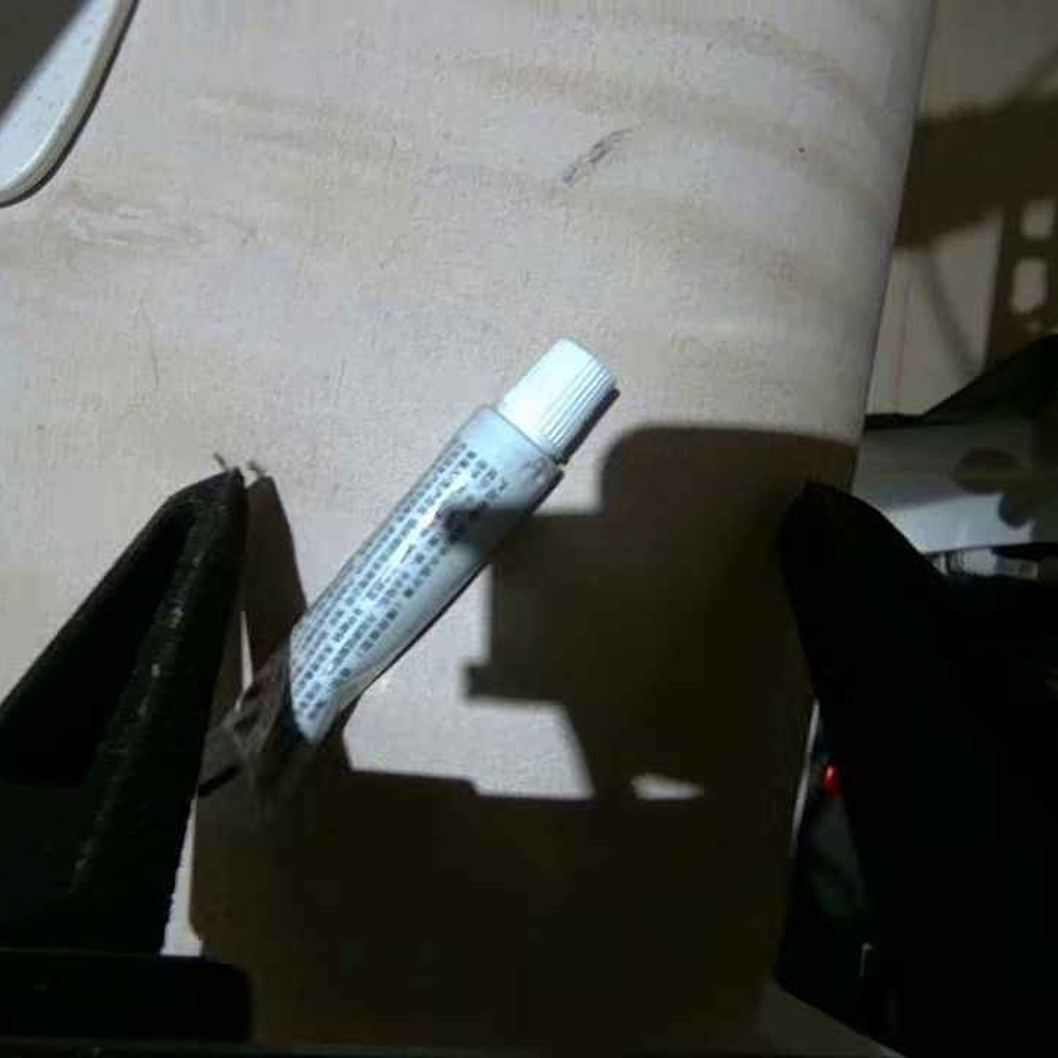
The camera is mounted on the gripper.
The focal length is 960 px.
(1) Length of the small white toothpaste tube @ 434,559?
A) 0.04 m
B) 0.07 m
Solution: B
(2) Say the depth of the small white toothpaste tube @ 434,559.
A) 0.25 m
B) 0.12 m
Solution: B
(3) Estimate how far from the lens the light wooden table @ 522,193 is.
A) 0.27 m
B) 0.13 m
C) 0.03 m
D) 0.06 m
Solution: B
